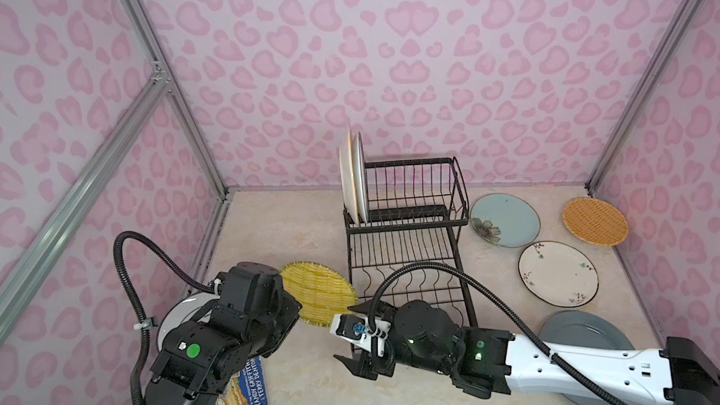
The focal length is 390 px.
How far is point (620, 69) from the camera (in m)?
0.972
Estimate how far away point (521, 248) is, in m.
1.064
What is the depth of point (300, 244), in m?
1.094
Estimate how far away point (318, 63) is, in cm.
96.5
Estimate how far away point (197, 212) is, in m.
1.143
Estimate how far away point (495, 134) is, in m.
1.126
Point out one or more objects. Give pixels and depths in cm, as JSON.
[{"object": "star plate yellow rim", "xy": [346, 156], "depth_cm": 72.5}, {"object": "white plate orange sunburst", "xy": [361, 194], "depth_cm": 91.7}, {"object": "pale blue flower plate", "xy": [507, 220], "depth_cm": 113.2}, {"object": "white plate small drawings", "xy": [555, 272], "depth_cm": 102.4}, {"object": "aluminium frame left diagonal", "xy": [3, 308], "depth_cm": 53.6}, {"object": "orange woven tray", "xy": [596, 222], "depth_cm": 112.7}]
